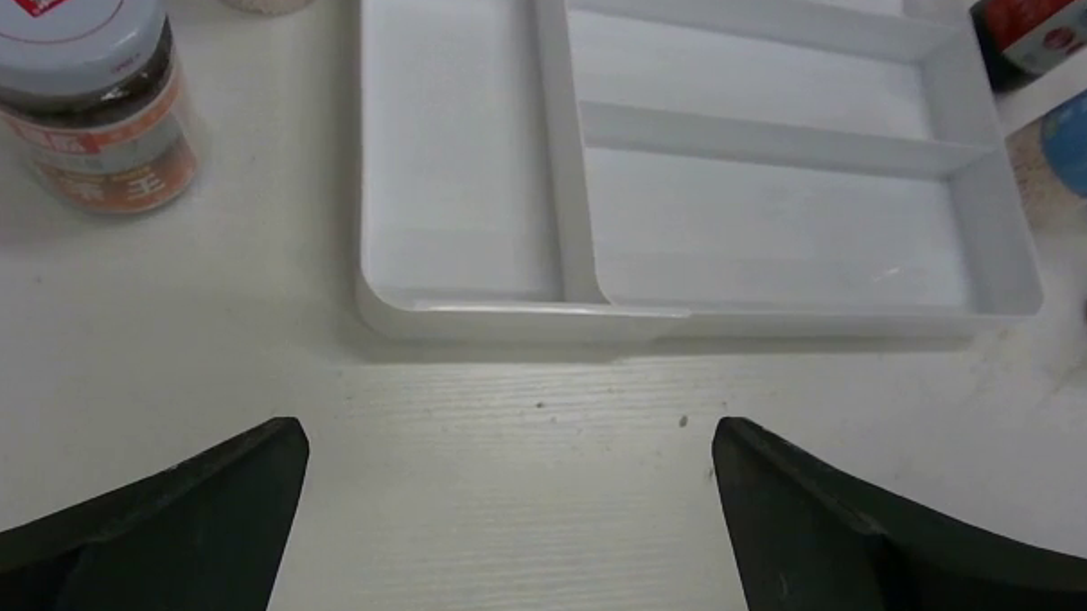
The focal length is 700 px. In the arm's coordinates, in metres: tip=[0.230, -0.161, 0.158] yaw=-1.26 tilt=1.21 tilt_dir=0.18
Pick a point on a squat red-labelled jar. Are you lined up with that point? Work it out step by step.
Squat red-labelled jar: pixel (72, 63)
Spot straight below the gripper: (400, 503)
Error right in the image ≈ -0.112 m
Error up in the image ≈ 0.109 m
Image right, in the arm's axes = (cos(yaw), sin(yaw)) = (cos(-1.26), sin(-1.26)) = (0.306, -0.952)
Image up, in the arm's axes = (-sin(yaw), cos(yaw)) = (0.952, 0.306)
Move = error right * image right + error up * image up = -0.112 * (0.306, -0.952) + 0.109 * (0.952, 0.306) = (0.069, 0.140) m
Target = tip + move = (0.230, -0.161) + (0.069, 0.140) = (0.299, -0.021) m
Length of the move = sqrt(0.069^2 + 0.140^2) = 0.156 m
Lined up (within 0.02 m)? 0.156 >= 0.02, so no
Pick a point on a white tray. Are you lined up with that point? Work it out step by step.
White tray: pixel (771, 157)
Spot straight below the gripper: (400, 503)
Error right in the image ≈ 0.187 m
Error up in the image ≈ 0.187 m
Image right, in the arm's axes = (cos(yaw), sin(yaw)) = (cos(-1.26), sin(-1.26)) = (0.306, -0.952)
Image up, in the arm's axes = (-sin(yaw), cos(yaw)) = (0.952, 0.306)
Move = error right * image right + error up * image up = 0.187 * (0.306, -0.952) + 0.187 * (0.952, 0.306) = (0.235, -0.121) m
Target = tip + move = (0.230, -0.161) + (0.235, -0.121) = (0.465, -0.282) m
Length of the move = sqrt(0.235^2 + (-0.121)^2) = 0.264 m
Lined up (within 0.02 m)? 0.264 >= 0.02, so no
